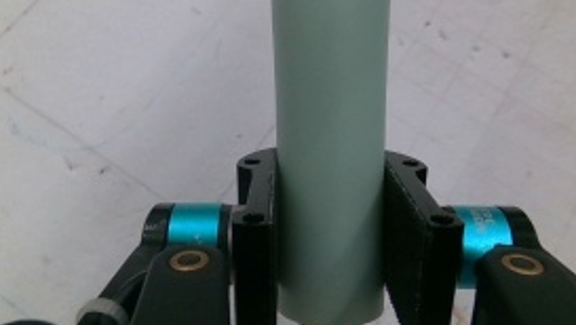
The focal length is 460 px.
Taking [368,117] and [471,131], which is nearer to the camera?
[368,117]

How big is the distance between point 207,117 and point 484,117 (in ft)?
0.400

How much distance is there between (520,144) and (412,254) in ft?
0.475

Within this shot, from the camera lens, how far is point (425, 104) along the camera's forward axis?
8.06 inches

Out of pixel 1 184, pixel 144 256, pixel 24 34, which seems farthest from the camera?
pixel 24 34

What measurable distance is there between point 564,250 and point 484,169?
1.77 inches

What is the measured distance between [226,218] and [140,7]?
16.4 cm

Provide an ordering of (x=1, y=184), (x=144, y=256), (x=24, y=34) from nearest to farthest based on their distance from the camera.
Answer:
1. (x=144, y=256)
2. (x=1, y=184)
3. (x=24, y=34)

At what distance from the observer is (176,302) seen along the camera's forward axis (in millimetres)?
61

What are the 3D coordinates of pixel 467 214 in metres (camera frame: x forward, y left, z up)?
(0.083, -0.032, -0.009)

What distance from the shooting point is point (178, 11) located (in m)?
0.214

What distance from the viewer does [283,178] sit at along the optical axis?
0.096 metres

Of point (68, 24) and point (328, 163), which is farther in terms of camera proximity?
point (68, 24)

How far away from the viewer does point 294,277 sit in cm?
9.9

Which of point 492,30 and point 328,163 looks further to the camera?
point 492,30

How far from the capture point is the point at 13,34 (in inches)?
8.13

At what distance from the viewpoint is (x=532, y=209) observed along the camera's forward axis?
19.2 cm

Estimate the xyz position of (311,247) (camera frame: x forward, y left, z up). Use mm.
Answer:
(95, -5, -18)

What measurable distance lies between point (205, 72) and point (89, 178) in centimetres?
6.7

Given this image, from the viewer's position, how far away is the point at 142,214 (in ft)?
0.604

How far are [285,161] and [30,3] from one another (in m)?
0.183

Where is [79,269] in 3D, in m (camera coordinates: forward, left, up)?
(0.177, 0.081, -0.042)

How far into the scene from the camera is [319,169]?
0.300 feet
